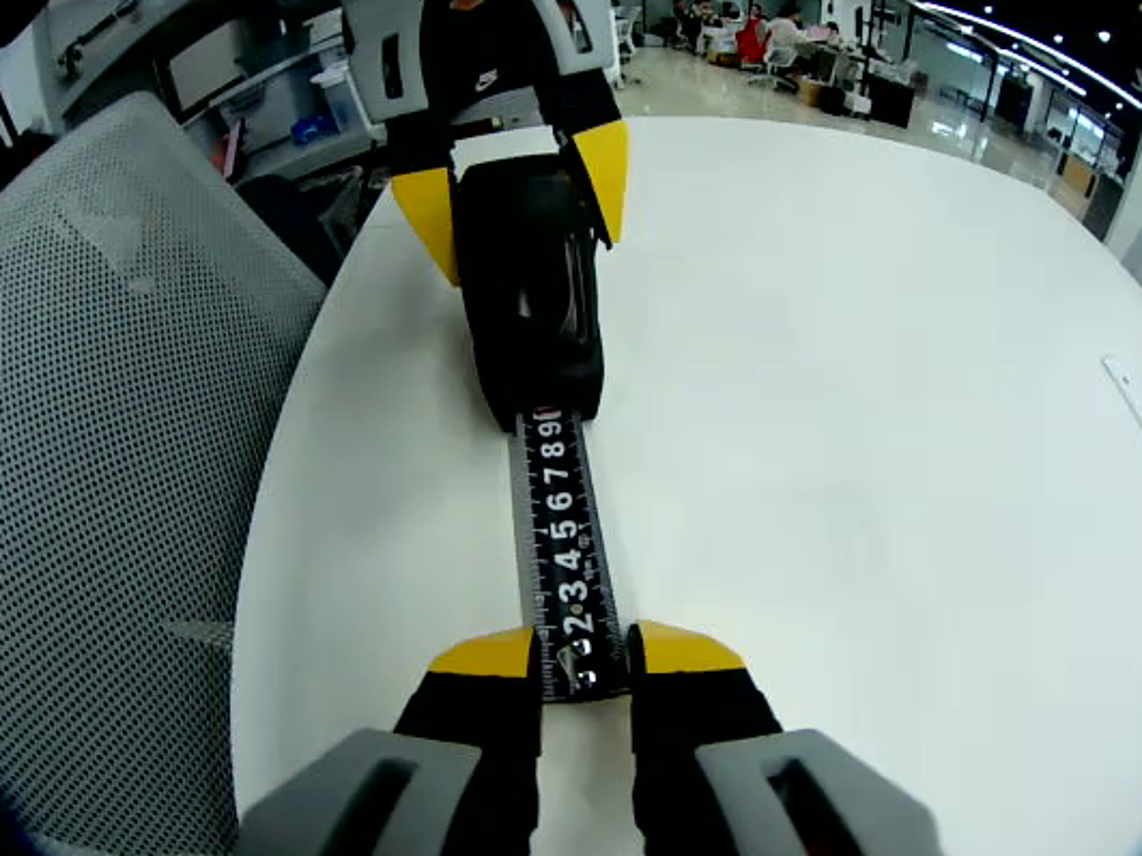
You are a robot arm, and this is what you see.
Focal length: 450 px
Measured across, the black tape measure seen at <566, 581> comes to 2.5 centimeters.
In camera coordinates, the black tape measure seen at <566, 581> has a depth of 12.2 centimeters.
